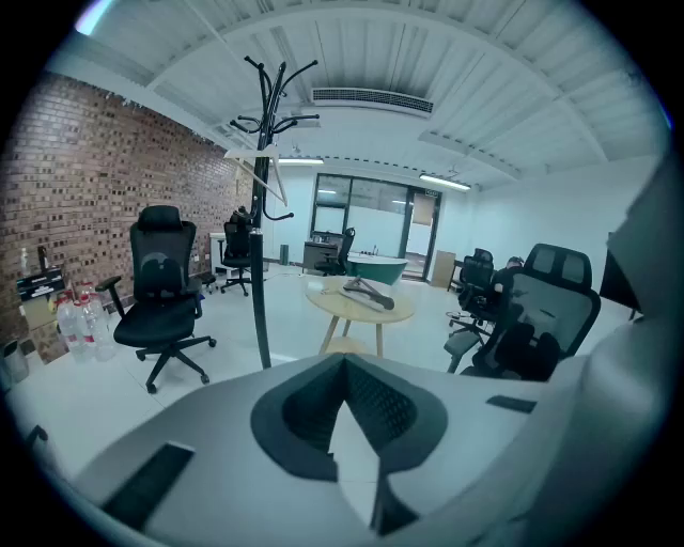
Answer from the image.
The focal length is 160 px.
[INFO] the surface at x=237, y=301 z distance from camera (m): 3.46
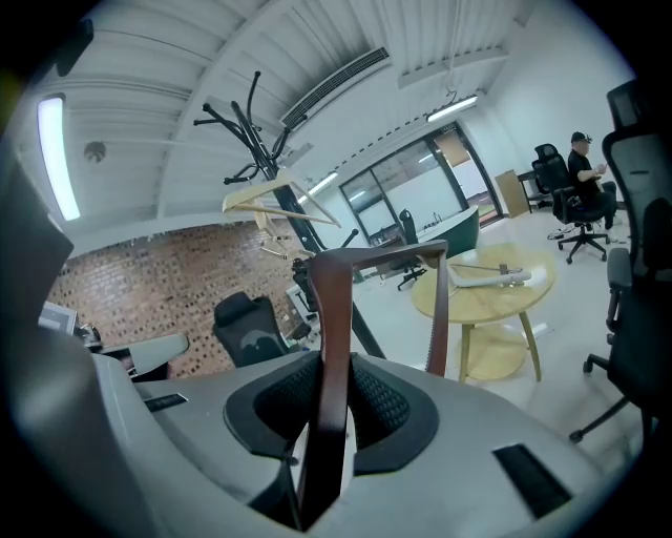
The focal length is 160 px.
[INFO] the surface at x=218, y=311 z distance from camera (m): 1.72
